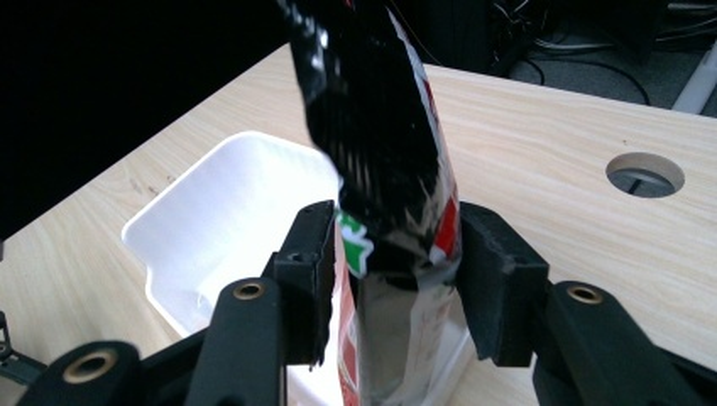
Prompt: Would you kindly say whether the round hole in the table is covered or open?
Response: It is open.

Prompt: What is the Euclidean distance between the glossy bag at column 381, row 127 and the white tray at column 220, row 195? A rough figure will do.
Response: 270 mm

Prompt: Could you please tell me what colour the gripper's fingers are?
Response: The gripper's fingers are black.

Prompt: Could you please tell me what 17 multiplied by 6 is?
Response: 17 multiplied by 6 is 102.

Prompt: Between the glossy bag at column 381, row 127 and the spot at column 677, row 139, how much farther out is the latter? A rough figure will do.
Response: 234 mm

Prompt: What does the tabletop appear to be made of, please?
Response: It appears to be made of light wood or a wood-effect laminate.

